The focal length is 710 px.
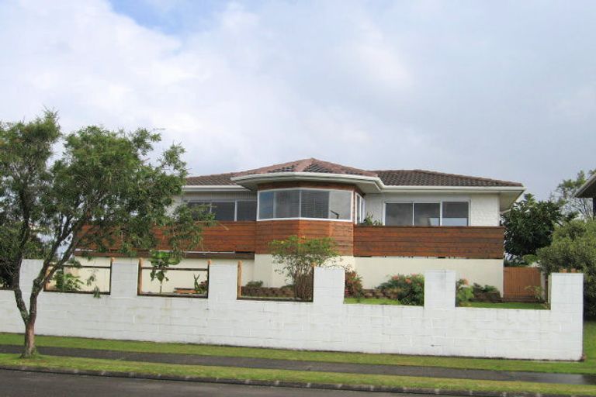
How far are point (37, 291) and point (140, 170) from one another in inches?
132

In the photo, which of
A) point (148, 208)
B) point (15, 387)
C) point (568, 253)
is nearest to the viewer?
point (15, 387)

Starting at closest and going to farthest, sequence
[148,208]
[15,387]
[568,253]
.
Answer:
1. [15,387]
2. [148,208]
3. [568,253]

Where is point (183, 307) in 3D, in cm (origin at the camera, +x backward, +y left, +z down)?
(-1767, 285, 272)

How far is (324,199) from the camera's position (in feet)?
80.9

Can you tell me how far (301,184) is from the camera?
80.4 ft

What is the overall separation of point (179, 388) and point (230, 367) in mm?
2233

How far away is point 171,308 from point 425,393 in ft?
25.7

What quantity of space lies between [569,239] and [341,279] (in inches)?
307

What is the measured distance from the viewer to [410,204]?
88.6ft

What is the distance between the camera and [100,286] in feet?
77.0

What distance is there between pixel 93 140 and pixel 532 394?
975 centimetres

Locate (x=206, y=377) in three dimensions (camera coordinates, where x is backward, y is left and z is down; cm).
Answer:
(-1288, 167, 325)

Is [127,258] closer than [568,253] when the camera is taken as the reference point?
No

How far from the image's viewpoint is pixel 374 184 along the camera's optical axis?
25.2 m

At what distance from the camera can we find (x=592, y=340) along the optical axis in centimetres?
1717

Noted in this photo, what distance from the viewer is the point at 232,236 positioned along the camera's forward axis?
1017 inches

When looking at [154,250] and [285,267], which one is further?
[285,267]

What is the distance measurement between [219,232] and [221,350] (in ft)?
32.7

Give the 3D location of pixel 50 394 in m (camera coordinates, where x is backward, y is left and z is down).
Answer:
(-11.07, 3.86, 3.06)

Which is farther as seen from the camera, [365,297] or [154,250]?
[365,297]

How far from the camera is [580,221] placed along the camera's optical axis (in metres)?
22.1

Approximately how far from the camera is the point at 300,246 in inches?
813
